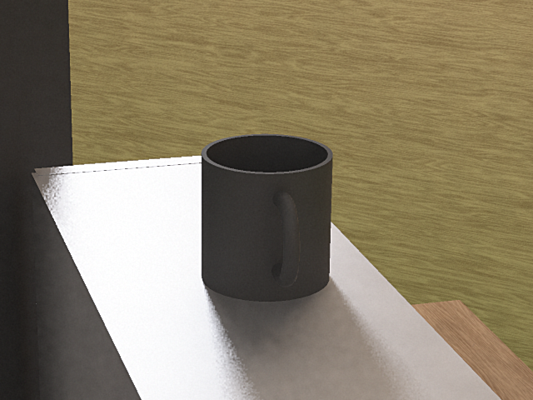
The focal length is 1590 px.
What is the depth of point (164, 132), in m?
3.90
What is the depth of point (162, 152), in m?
3.92
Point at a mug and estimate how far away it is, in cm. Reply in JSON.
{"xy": [266, 217], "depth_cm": 94.9}
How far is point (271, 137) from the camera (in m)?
1.01
